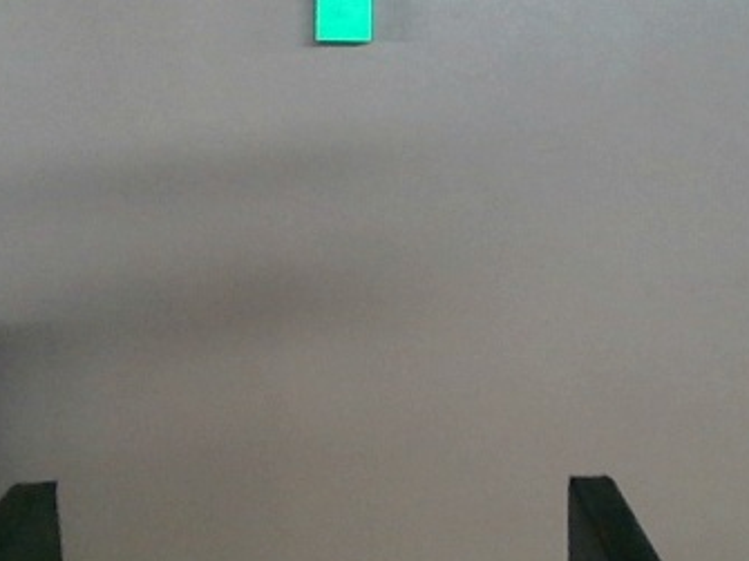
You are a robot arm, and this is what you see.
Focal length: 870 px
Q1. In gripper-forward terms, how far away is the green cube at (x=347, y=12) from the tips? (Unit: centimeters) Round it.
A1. 41

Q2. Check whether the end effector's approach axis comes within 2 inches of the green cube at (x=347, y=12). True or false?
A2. False

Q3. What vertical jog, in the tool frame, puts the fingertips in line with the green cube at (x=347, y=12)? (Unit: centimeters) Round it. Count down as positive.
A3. -12

